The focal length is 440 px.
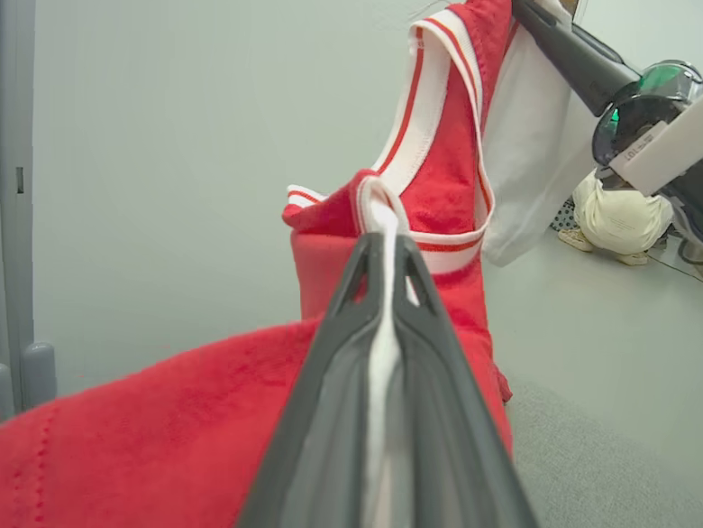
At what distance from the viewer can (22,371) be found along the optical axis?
0.620 m

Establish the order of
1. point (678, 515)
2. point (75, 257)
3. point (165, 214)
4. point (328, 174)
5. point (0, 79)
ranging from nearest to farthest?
point (678, 515)
point (0, 79)
point (75, 257)
point (165, 214)
point (328, 174)

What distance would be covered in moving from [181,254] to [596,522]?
0.662 meters

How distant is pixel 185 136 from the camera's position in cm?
66.9

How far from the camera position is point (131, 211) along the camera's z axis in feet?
2.141

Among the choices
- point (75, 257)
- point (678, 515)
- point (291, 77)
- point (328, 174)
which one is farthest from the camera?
point (328, 174)

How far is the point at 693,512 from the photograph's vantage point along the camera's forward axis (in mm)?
418

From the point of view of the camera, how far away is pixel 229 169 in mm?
752

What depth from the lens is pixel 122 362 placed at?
29.30 inches

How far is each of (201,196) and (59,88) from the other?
25.5 centimetres

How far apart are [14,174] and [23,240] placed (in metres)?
0.087

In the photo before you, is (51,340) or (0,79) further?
(51,340)

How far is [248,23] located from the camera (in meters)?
0.667

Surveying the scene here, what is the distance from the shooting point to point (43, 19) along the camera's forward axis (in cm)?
48.2

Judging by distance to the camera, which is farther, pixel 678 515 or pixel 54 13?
pixel 54 13

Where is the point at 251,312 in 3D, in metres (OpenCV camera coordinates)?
(-0.207, 0.099, 0.926)

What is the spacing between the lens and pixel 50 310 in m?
0.624

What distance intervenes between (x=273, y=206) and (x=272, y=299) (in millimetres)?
226

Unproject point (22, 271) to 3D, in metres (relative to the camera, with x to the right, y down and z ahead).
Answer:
(-0.426, 0.009, 0.576)

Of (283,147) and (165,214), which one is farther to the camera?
(283,147)

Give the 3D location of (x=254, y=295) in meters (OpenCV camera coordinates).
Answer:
(-0.198, 0.063, 0.915)

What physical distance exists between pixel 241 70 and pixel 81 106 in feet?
0.807

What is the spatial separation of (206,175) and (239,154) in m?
0.070
